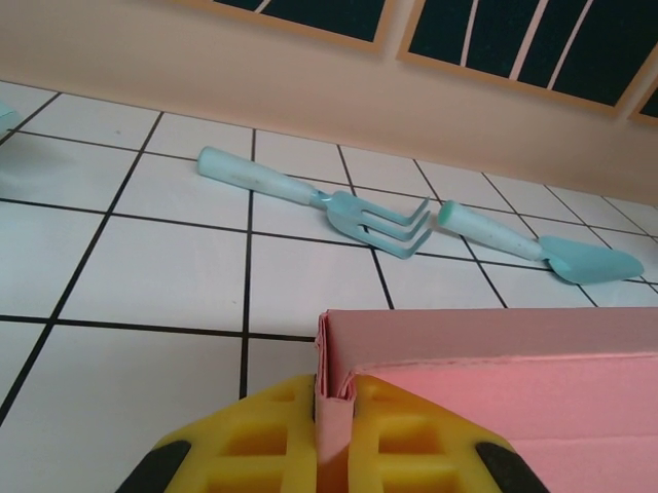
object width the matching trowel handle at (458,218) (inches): 0.9
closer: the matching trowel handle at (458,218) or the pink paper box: pink paper box
